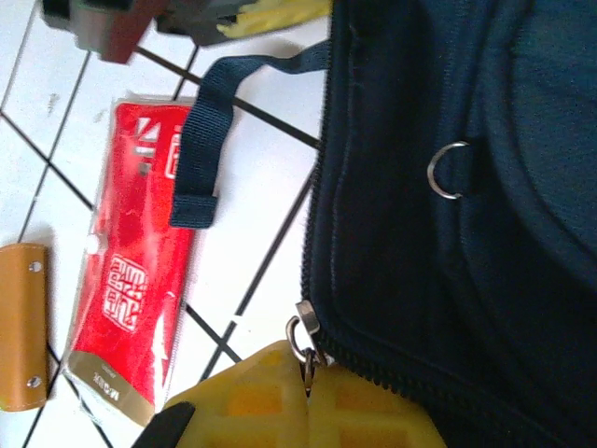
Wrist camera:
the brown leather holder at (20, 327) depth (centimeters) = 23.4
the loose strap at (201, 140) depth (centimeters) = 17.2
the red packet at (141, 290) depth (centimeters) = 18.9
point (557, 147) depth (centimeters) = 10.2
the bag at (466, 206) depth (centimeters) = 11.5
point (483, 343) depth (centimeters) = 10.7
